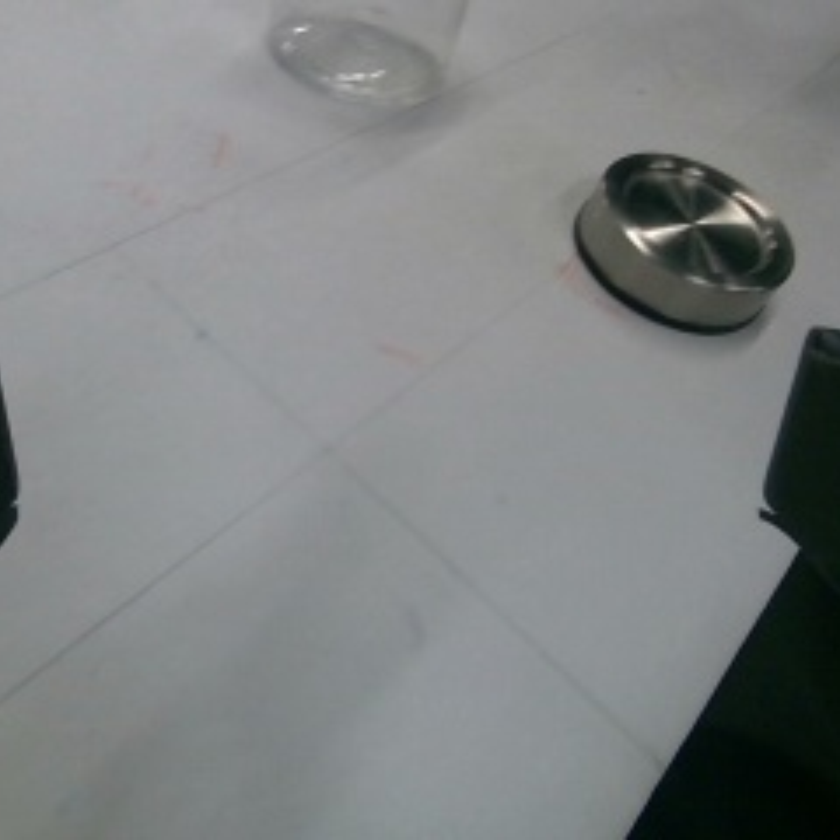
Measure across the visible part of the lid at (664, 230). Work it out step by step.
True size: about 6.6 cm
Opposite edges: (600, 185), (763, 300)
Size in the image = sqrt((763 - 600)^2 + (300 - 185)^2) = 199 px
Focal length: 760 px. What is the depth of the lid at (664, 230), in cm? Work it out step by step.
Depth = focal length * true size / size in the image = 760 * 6.6 / 199 = 25.2 cm
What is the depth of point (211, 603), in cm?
17.0
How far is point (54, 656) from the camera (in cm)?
15.6
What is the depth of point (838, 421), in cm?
7.7
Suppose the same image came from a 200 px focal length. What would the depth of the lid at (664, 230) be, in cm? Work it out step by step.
Depth = focal length * true size / size in the image = 200 * 6.6 / 199 = 6.6 cm
